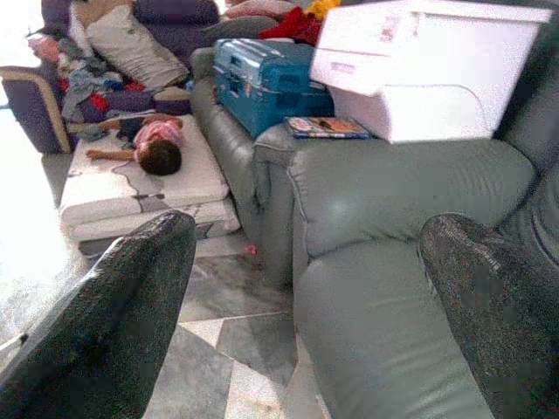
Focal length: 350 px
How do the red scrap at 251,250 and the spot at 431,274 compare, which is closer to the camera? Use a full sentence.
Of the red scrap at 251,250 and the spot at 431,274, the shallower in depth is the spot at 431,274.
